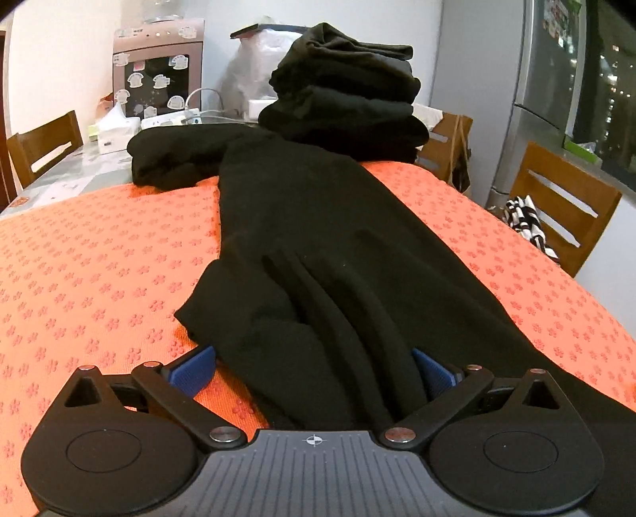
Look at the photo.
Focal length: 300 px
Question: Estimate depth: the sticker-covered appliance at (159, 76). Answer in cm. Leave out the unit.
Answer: 60.5

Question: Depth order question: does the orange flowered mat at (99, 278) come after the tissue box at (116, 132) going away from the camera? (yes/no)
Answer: no

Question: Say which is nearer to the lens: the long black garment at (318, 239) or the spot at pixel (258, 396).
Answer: spot at pixel (258, 396)

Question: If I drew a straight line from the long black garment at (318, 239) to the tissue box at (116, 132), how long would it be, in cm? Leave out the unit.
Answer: 62.0

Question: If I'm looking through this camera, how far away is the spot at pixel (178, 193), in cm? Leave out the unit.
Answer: 32.5

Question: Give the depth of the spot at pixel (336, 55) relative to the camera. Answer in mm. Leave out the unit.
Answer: 351

